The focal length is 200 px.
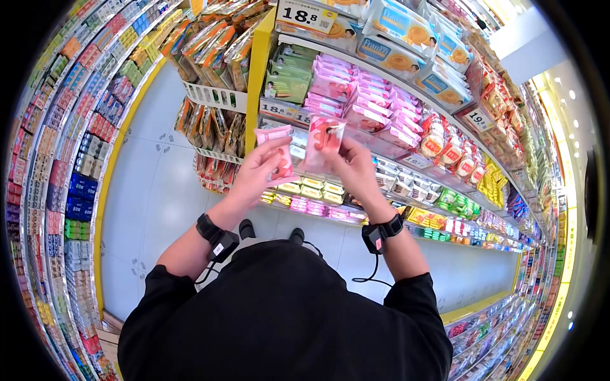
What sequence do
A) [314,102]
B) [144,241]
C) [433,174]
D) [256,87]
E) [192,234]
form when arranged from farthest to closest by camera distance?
1. [144,241]
2. [433,174]
3. [314,102]
4. [256,87]
5. [192,234]

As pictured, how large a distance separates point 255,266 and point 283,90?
1.360ft

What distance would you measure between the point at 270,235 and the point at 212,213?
1.244m

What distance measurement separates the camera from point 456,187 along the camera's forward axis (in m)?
0.620

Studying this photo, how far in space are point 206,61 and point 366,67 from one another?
312mm

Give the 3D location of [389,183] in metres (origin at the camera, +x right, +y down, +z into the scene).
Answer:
(0.342, -0.049, 0.714)

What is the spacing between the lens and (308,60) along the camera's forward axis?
1.427 ft

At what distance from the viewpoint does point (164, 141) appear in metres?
1.453

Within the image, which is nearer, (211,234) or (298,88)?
(211,234)

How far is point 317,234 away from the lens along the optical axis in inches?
65.81

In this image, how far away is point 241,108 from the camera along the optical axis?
468 millimetres

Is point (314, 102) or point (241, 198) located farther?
point (314, 102)

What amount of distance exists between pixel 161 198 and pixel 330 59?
216.1 centimetres

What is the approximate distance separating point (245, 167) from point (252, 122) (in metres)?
0.213

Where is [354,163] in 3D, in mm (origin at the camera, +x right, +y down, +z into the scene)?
(92, -56, 336)

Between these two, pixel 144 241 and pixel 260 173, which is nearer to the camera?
pixel 260 173

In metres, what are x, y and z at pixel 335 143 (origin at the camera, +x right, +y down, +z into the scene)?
(0.059, -0.094, 0.342)

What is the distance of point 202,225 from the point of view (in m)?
0.331

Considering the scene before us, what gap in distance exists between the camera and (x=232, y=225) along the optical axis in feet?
1.148

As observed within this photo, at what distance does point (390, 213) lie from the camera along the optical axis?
346 mm

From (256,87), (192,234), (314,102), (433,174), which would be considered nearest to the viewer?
(192,234)

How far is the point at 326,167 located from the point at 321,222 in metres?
1.328

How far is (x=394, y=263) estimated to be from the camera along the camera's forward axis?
0.383 metres
